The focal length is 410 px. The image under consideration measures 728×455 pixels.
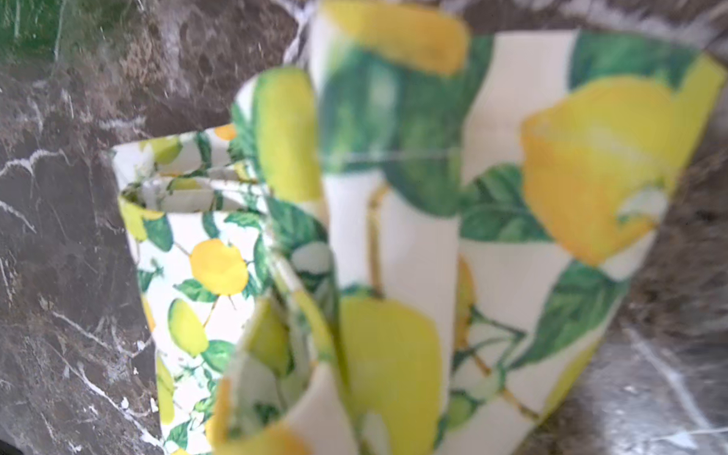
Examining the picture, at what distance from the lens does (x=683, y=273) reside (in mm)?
106

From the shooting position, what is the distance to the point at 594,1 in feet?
0.38

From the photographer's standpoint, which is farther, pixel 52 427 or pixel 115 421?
pixel 52 427

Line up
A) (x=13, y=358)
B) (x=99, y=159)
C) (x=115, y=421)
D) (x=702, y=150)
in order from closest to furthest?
(x=702, y=150), (x=99, y=159), (x=115, y=421), (x=13, y=358)

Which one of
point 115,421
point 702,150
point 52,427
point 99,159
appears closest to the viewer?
point 702,150

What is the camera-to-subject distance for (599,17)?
0.11 m

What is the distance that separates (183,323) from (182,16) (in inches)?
5.27

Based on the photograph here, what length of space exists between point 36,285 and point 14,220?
5.1 centimetres

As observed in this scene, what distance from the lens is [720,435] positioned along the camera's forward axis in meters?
0.10

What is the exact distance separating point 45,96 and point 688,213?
0.36 m

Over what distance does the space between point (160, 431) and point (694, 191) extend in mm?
313

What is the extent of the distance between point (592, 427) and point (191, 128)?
0.699 feet

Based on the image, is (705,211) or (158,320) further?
(158,320)

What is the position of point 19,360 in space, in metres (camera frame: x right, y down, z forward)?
(-0.325, 0.120, 0.403)

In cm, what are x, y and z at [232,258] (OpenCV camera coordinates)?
(-4.8, 1.2, 15.7)

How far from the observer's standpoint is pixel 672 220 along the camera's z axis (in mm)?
107

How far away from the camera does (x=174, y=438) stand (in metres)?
0.20

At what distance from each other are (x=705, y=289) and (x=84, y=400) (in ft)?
1.34

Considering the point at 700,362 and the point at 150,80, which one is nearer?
the point at 700,362

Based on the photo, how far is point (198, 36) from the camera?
206 millimetres

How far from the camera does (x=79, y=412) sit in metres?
0.34

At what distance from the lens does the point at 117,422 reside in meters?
0.31

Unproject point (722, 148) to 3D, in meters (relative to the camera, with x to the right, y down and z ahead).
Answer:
(0.091, -0.019, 0.100)
